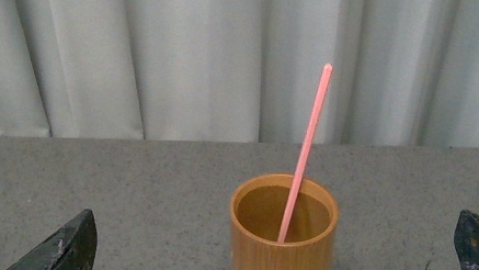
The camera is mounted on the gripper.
What direction, left or right, puts the gripper in line with the thin pink chopstick? Answer: Right.
How much reach is still needed along the approach axis to get level with the thin pink chopstick? Answer: 9.6 inches.
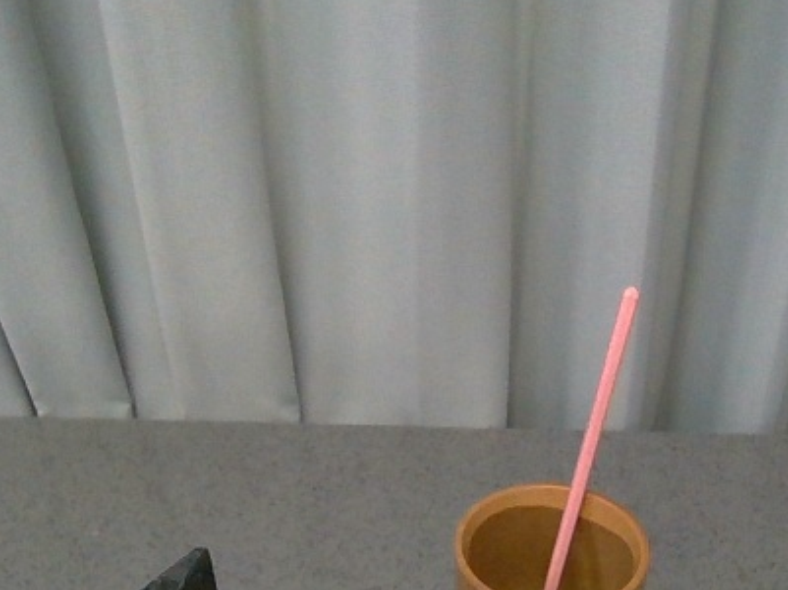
What direction, left or right, puts the gripper in line with the thin pink chopstick? Answer: Right.
How much reach is still needed along the approach axis to get level with the thin pink chopstick? Answer: 9.8 inches.
